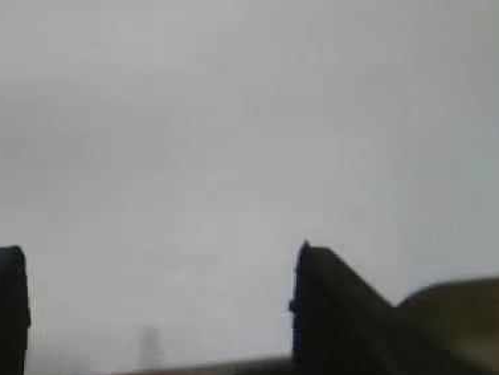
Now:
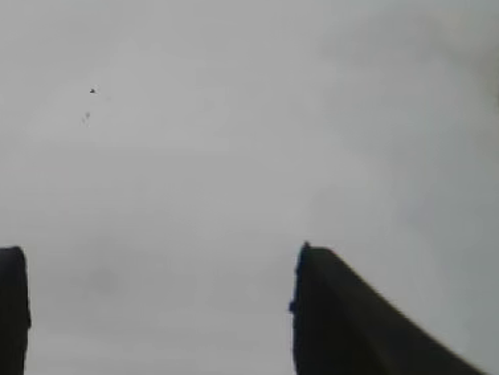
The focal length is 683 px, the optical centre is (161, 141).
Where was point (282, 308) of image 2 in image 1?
[209, 153]
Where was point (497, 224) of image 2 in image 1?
[418, 20]
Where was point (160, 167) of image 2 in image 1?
[55, 22]
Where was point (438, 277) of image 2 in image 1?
[363, 89]
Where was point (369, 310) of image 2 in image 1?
on the gripper
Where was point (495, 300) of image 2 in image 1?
[420, 101]
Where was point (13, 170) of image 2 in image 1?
out of view
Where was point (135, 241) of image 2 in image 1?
[44, 112]
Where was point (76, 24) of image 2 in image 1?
out of view
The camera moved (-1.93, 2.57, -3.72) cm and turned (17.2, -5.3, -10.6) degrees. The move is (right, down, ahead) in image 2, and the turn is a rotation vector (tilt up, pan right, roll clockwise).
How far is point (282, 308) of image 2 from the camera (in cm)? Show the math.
Match in image 1: (209, 153)
Lens distortion: small
Without the rotation = (209, 153) rotated by (-17.2, 5.3, 10.6) degrees = (254, 382)
Disparity in y = 382 - 308 = 74 px
Pixels from centre = 382 - 141 = 241 px
Depth = (focal length * move down - pixels from centre * move ahead) / disparity = (683 * 2.57 - 241 * (-3.72)) / 74 = (1755.31 - (-896.52)) / 74 = 2651.83 / 74 = 35.8 cm
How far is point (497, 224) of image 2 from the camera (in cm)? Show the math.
Match in image 1: (418, 20)
Lens distortion: small
Without the rotation = (418, 20) rotated by (-17.2, 5.3, 10.6) degrees = (493, 283)
Disparity in y = 283 - 224 = 59 px
Pixels from centre = 283 - 141 = 142 px
Depth = (focal length * move down - pixels from centre * move ahead) / disparity = (683 * 2.57 - 142 * (-3.72)) / 59 = (1755.31 - (-528.24)) / 59 = 2283.55 / 59 = 38.7 cm
